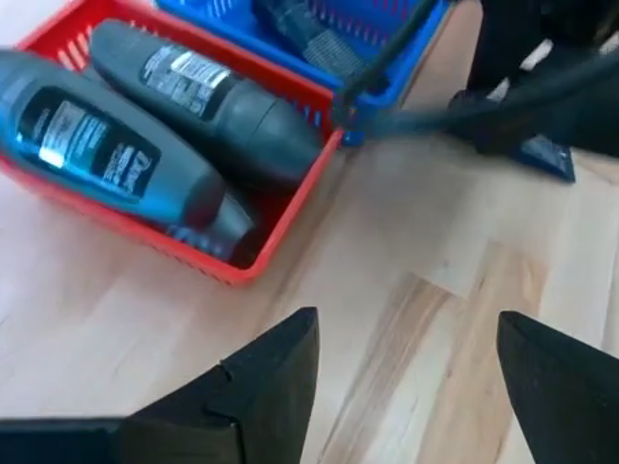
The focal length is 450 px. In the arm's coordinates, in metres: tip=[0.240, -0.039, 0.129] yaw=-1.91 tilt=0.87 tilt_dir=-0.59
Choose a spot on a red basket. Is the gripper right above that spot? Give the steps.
Red basket: at (59, 40)
Spot straight below the gripper: (318, 407)
Offset right in the picture ≈ -0.144 m
Offset up in the picture ≈ 0.155 m
Picture right, in the arm's axes = (cos(yaw), sin(yaw)) = (cos(-1.91), sin(-1.91)) = (-0.333, -0.943)
Picture up, in the arm's axes = (-sin(yaw), cos(yaw)) = (0.943, -0.333)
Move = offset right * picture right + offset up * picture up = -0.144 * (-0.333, -0.943) + 0.155 * (0.943, -0.333) = (0.194, 0.084) m
Goal = tip + move = (0.240, -0.039) + (0.194, 0.084) = (0.434, 0.045) m
Distance to move = sqrt(0.194^2 + 0.084^2) = 0.211 m
Lined up (within 0.02 m)? 0.211 >= 0.02, so no
